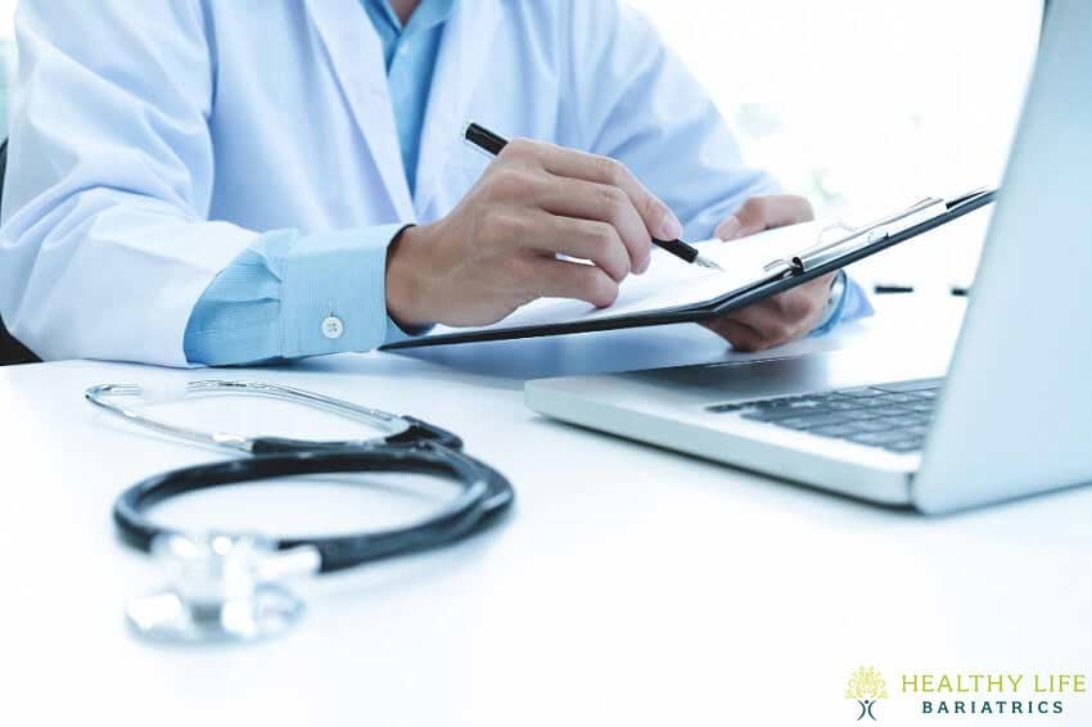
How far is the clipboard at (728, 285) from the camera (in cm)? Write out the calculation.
Endpoints: (391, 343), (930, 230)
Actual span ≈ 30.2 cm
Apparent span = √((930 − 391)² + (343 − 230)²) = 551 px
Focal length ≈ 1050 px
Depth = focal length × actual span ÷ apparent span = 1050 × 30.2 ÷ 551 = 57.5 cm
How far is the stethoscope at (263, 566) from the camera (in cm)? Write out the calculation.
Endpoints: (113, 515), (514, 496)
Actual span ≈ 11.6 cm
Apparent span = √((514 − 113)² + (515 − 496)²) = 401 px
Depth = focal length × actual span ÷ apparent span = 1050 × 11.6 ÷ 401 = 30.4 cm
